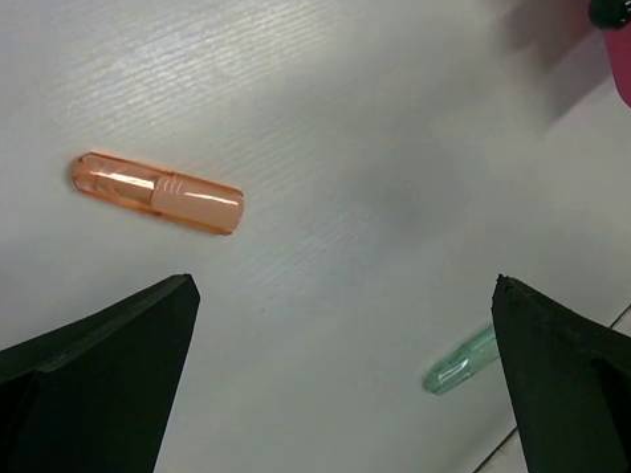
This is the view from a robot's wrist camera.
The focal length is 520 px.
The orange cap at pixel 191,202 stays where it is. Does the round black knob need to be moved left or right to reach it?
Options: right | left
left

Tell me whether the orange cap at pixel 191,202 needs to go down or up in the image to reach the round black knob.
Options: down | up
up

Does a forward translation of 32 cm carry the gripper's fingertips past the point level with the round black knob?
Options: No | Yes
Yes

